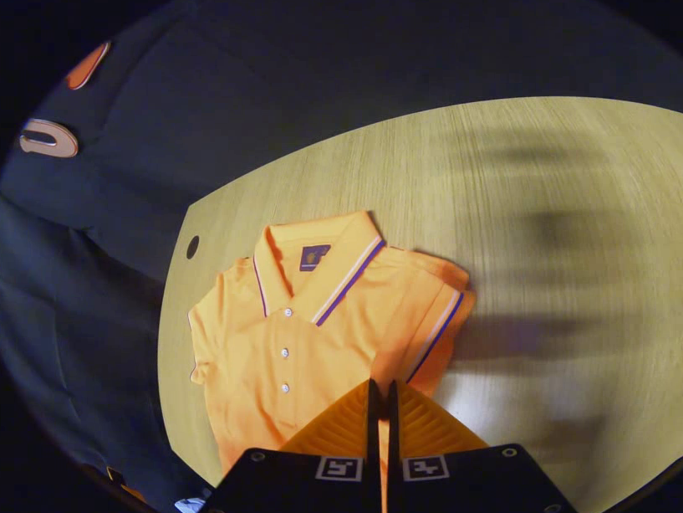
What is the depth value of the spot at (201, 275) (inches)? 16.4
What is the distance between the camera and the spot at (282, 272) (inches)? 11.3
how far away is the spot at (457, 239) from the camera in this shot
[inches] 7.7
Work out which of the spot at (601, 222) and the spot at (216, 165) is closer to the camera. spot at (601, 222)
